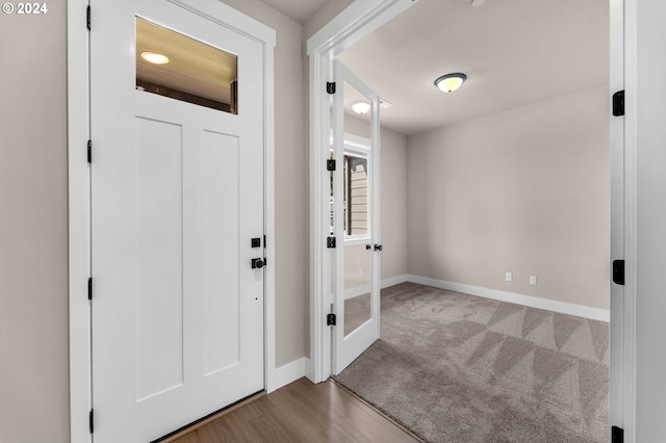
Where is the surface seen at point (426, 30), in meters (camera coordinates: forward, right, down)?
(2.31, 0.78, -1.59)

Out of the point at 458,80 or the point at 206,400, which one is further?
the point at 458,80

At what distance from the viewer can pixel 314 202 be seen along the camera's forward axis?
2105mm

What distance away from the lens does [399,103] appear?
12.5ft

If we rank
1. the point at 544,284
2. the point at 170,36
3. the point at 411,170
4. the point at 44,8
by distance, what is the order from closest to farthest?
the point at 44,8 < the point at 170,36 < the point at 544,284 < the point at 411,170

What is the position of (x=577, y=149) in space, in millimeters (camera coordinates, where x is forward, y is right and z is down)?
(3488, 3072, -911)

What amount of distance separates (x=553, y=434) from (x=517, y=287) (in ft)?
9.14

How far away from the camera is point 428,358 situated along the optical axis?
7.97 feet

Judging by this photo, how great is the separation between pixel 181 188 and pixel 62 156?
502mm

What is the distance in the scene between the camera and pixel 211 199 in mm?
1713

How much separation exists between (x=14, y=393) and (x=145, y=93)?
4.86 ft

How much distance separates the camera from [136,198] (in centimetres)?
145

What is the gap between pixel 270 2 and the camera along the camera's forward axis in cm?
196

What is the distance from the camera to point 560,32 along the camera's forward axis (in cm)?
228

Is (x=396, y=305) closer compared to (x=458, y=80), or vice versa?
(x=458, y=80)

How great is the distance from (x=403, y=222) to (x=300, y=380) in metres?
3.77

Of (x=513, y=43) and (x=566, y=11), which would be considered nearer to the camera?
(x=566, y=11)

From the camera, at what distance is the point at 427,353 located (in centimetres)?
252

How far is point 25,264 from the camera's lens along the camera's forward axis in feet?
3.91

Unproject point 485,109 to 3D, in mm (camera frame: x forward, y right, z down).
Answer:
(4043, 2225, -1632)

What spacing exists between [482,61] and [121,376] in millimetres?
3736

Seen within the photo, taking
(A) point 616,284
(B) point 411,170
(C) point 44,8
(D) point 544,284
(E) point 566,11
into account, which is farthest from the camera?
(B) point 411,170

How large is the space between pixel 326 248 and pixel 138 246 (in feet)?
3.88
